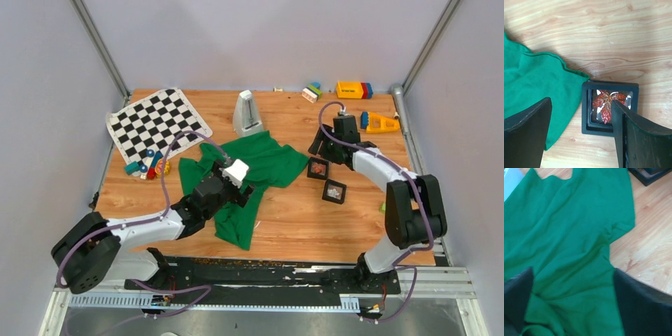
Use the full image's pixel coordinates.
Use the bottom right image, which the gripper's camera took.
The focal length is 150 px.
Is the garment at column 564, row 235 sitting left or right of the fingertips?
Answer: left
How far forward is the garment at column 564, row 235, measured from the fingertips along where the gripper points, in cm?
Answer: 11.1 cm
